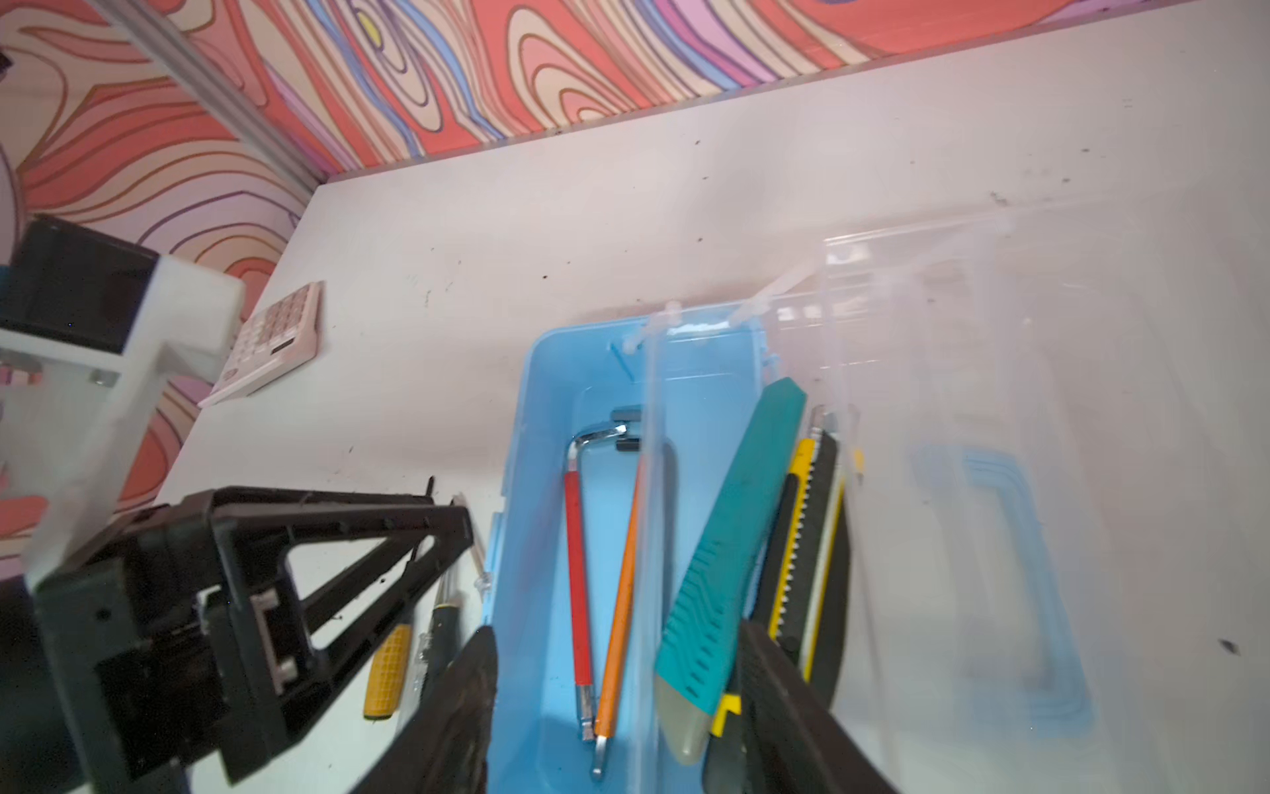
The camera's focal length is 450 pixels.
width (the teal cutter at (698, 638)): 2.6 cm.
